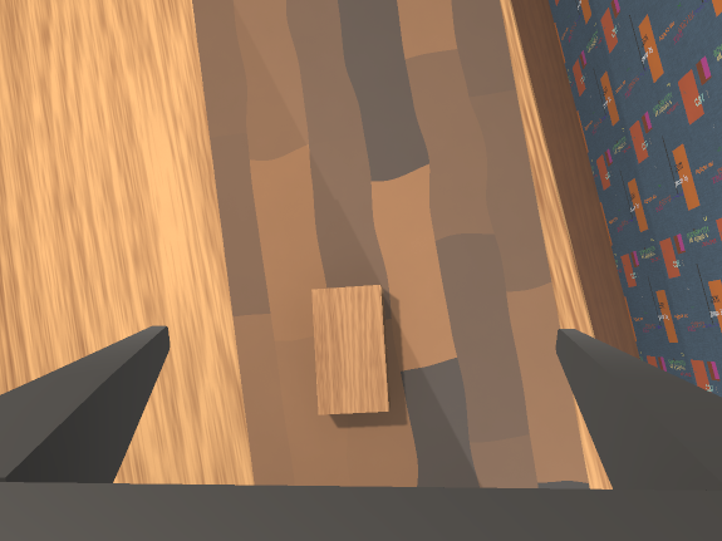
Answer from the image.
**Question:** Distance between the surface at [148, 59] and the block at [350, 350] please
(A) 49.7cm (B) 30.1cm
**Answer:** (B) 30.1cm

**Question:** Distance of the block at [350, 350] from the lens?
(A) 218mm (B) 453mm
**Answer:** (B) 453mm

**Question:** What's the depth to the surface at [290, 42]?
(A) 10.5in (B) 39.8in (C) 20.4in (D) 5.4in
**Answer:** (C) 20.4in

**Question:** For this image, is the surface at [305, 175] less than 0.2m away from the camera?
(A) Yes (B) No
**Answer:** (B) No

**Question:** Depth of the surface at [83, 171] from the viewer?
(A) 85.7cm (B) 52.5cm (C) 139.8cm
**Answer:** (B) 52.5cm

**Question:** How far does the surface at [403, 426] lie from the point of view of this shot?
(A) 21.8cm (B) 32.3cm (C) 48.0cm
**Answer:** (C) 48.0cm

